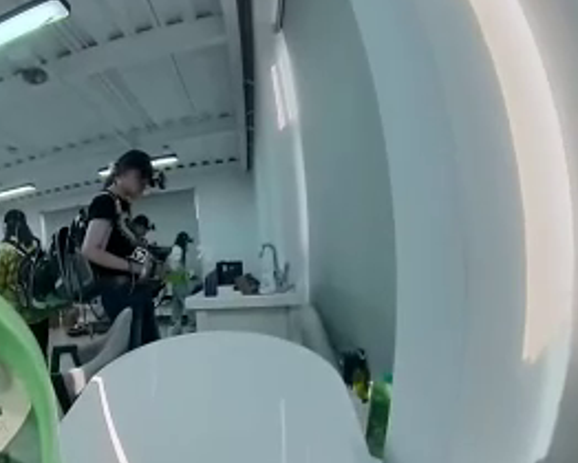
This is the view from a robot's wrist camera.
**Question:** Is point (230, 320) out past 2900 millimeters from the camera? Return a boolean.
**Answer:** False

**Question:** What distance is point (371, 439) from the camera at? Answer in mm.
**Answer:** About 772 millimeters.

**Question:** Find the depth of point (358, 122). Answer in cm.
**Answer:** About 130.8 centimeters.

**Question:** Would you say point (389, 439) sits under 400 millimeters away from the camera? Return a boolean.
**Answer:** False

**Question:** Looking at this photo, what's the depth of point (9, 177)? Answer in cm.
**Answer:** About 357.3 centimeters.

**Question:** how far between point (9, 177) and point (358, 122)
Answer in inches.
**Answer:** About 178.5 inches.

